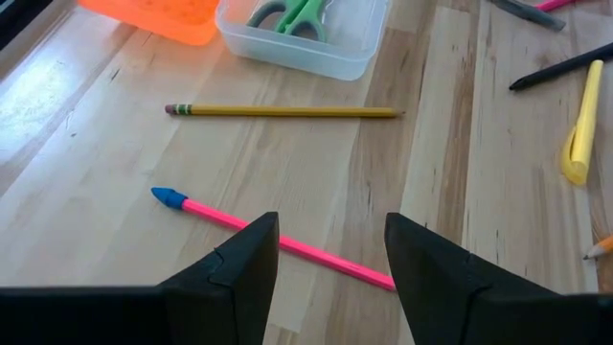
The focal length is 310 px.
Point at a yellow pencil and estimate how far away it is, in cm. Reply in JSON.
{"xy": [175, 109], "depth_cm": 24.4}
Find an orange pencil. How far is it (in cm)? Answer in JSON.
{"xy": [595, 252], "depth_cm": 20.4}
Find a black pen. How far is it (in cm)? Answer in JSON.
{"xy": [552, 72], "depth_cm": 27.1}
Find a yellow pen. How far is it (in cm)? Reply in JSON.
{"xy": [579, 142], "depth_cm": 23.6}
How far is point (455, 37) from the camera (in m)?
0.295
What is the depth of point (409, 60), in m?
0.280
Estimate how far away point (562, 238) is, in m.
0.210
